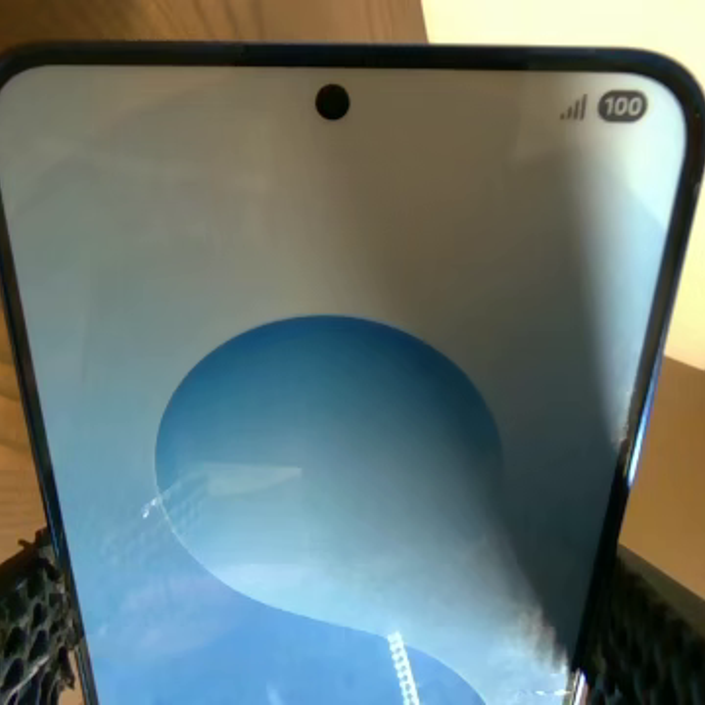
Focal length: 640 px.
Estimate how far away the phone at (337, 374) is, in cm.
7.5
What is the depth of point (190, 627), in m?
0.09
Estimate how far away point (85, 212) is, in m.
0.07
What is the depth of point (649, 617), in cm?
7.5
